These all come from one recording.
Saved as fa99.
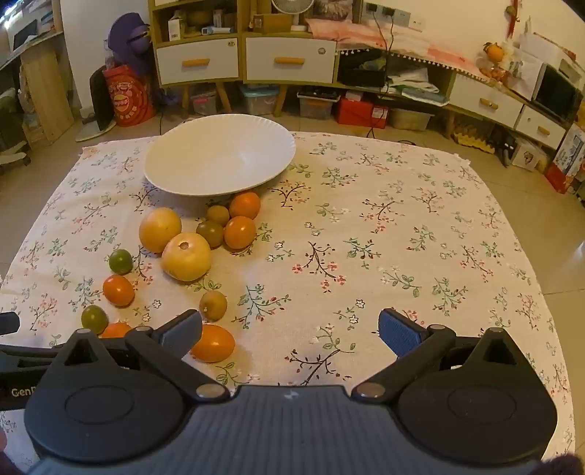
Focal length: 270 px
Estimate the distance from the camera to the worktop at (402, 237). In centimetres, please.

31 centimeters.

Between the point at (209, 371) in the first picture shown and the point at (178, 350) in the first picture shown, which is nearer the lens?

The point at (178, 350) in the first picture shown.

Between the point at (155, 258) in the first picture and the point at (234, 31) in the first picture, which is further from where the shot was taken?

The point at (234, 31) in the first picture.

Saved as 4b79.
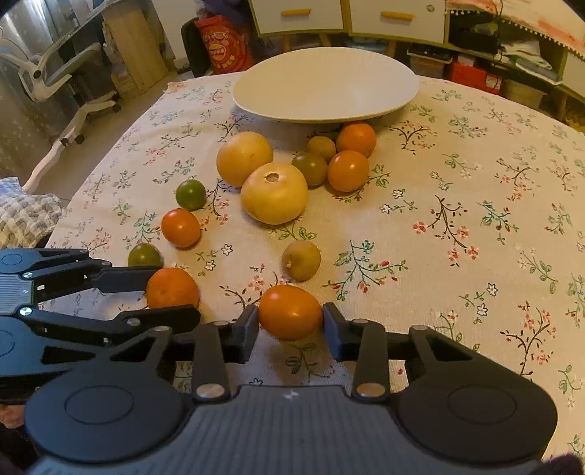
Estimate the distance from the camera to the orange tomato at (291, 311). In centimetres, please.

15 centimeters.

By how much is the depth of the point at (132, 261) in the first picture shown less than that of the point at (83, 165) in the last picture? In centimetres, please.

81 centimeters.

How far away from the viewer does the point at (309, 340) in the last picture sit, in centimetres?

16 centimeters.

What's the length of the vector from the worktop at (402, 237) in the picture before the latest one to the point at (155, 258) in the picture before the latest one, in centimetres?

29 centimeters.

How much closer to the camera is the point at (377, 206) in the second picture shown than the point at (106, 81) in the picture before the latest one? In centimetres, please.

73 centimeters.

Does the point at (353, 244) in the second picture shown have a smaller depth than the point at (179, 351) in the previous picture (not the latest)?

No.

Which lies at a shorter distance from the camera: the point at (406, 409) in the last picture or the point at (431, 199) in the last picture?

The point at (406, 409) in the last picture.

